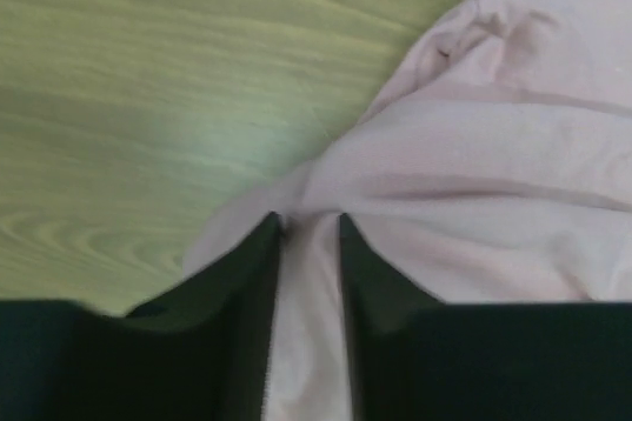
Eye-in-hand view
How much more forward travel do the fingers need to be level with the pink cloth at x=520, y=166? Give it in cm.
7.8
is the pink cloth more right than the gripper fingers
Yes.
